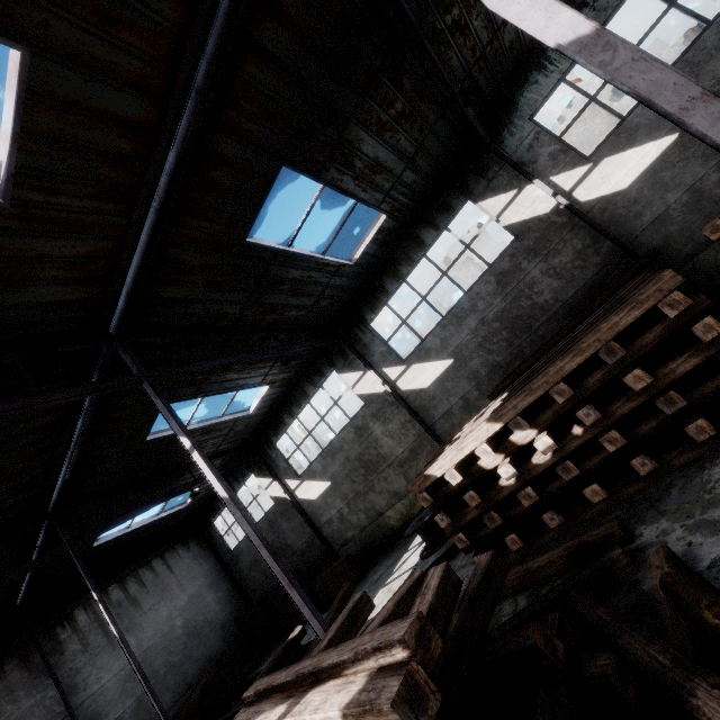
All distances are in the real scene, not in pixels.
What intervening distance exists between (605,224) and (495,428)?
7.54m

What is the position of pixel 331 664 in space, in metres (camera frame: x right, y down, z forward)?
(-0.21, 2.23, 2.63)

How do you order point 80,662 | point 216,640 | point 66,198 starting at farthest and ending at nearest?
point 216,640 → point 80,662 → point 66,198

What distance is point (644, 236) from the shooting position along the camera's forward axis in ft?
30.8

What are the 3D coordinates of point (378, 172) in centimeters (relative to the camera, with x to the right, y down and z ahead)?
(49, -497, 955)

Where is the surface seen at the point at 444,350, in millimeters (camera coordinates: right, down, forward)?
(2957, -333, 12531)

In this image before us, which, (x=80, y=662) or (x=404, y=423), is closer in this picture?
(x=404, y=423)

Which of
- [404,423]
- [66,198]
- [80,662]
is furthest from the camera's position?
[80,662]

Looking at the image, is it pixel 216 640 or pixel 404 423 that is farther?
pixel 216 640

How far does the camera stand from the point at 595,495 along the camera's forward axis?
17.1 ft

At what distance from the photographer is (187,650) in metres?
17.5

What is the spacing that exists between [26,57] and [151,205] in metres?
2.56

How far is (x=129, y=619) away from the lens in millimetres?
17156

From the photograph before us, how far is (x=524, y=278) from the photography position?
10.9 meters

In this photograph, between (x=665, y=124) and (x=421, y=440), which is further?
(x=421, y=440)

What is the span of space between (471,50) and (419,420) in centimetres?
1060

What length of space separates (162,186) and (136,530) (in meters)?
17.7

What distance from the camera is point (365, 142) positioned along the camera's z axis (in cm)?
851

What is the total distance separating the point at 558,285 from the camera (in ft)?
34.5

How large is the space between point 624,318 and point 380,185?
24.0ft

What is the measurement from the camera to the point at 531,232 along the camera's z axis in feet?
34.9

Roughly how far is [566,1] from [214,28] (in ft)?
31.0

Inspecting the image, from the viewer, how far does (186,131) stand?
5805 mm
